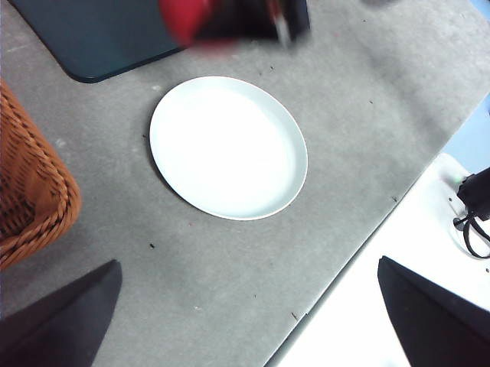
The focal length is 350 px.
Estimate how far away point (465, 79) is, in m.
0.669
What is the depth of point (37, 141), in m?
0.275
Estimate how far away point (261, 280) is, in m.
0.361
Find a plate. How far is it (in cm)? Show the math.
Location: (229, 147)
Edges: (154, 111), (302, 185)
Size in pixels = sqrt((302 - 154)^2 + (185 - 111)^2) = 165 px
True size: about 18.9 cm
Distance from the camera = focal length * true size / size in pixels = 350 * 18.9 / 165 = 40.1 cm
